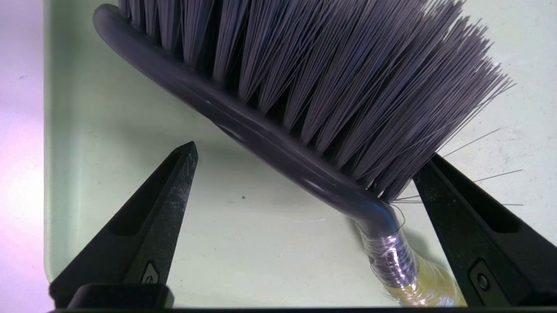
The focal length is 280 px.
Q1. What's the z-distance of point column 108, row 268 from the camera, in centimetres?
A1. Estimated at 6.4 centimetres.

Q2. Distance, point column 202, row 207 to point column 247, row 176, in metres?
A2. About 0.029 metres, straight-line.

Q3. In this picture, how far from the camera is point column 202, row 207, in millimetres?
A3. Roughly 145 millimetres from the viewpoint.

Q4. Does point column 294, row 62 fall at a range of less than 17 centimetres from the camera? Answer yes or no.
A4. Yes

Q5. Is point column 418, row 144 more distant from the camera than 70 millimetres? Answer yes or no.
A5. Yes

